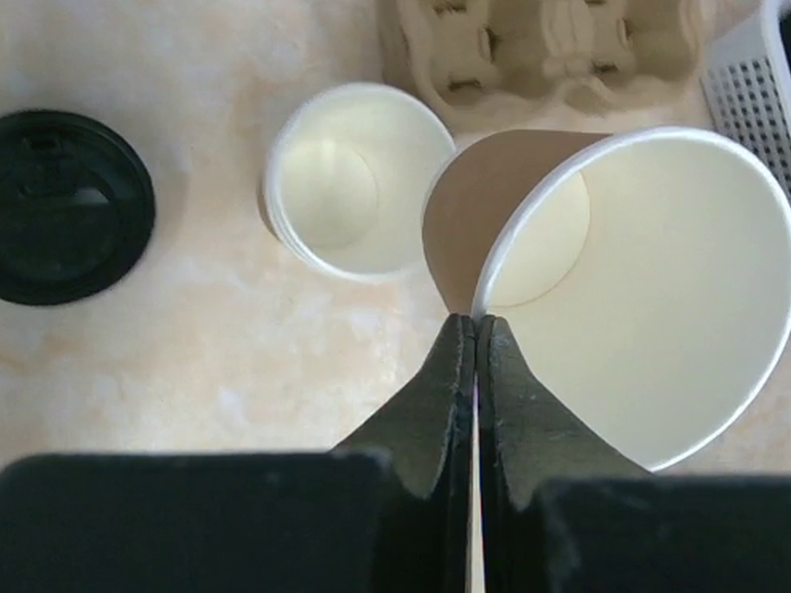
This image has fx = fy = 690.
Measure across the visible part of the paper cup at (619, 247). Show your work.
Physical span ~ 9.6 cm
Opposite edges: (488, 137), (767, 372)
Span in pixels = sqrt((767 - 488)**2 + (372 - 137)**2) = 365 px
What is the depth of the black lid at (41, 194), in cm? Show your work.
Physical span ~ 9.2 cm
Opposite edges: (41, 111), (41, 304)
Span in pixels = 304 - 111 = 193 px
Distance = focal length * physical span / span in pixels = 690 * 9.2 / 193 = 32.9 cm
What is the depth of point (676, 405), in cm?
18.6
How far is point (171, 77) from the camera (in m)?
0.378
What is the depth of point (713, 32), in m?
0.567
